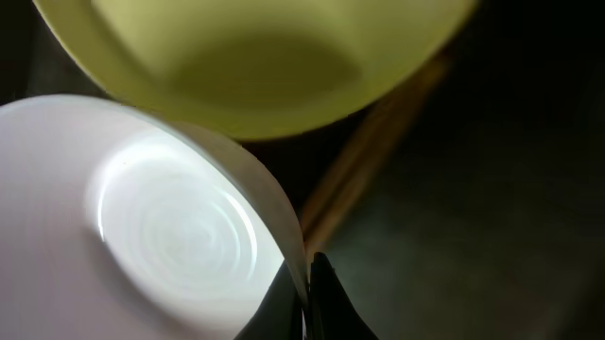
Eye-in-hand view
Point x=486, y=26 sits 4.7 in from the camera.
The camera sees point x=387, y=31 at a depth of 4.8 in.
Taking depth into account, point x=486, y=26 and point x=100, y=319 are 7.8 in apart.
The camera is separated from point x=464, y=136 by 5.0 in.
